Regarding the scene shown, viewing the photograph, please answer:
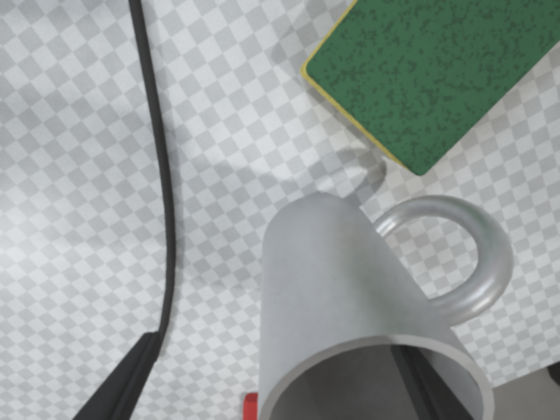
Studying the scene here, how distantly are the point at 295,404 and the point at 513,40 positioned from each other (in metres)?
0.168

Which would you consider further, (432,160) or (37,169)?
(37,169)

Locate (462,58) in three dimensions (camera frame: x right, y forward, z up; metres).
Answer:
(0.074, 0.135, 0.061)

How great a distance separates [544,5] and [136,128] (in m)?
0.186

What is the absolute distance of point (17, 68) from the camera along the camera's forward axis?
6.30 inches

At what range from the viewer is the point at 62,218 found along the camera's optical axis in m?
0.188

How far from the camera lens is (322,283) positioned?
0.358 ft

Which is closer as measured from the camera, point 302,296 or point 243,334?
point 302,296

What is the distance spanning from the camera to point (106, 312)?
0.212m

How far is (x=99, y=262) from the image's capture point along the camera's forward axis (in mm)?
199

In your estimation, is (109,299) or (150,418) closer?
(109,299)

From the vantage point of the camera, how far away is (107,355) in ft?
0.734

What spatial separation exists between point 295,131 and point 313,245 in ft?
0.228

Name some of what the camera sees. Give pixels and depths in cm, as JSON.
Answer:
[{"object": "sponge", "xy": [428, 68], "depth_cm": 13.6}, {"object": "mug", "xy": [366, 303], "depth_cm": 9.6}]

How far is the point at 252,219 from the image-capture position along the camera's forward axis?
0.632ft

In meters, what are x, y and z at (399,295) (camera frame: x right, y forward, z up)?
(0.036, 0.102, -0.026)

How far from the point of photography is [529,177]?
190 millimetres

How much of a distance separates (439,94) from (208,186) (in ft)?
0.397
